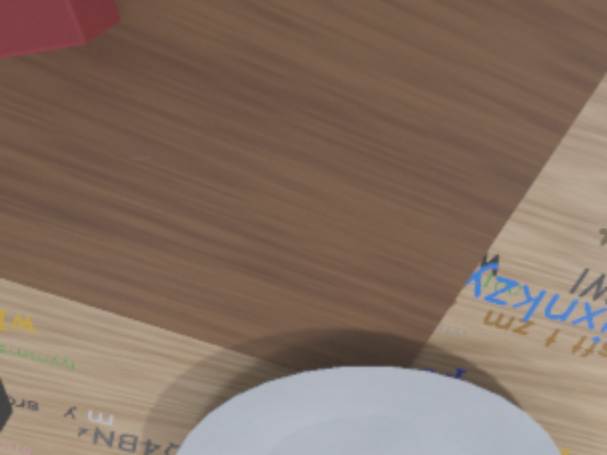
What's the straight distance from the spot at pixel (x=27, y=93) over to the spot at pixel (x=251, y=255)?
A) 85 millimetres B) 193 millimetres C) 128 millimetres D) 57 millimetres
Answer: C
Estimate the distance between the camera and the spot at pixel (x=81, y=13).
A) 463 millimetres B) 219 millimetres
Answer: B
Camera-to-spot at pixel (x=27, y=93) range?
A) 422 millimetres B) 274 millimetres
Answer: B
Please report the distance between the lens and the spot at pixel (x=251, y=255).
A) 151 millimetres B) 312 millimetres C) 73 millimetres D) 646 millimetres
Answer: B
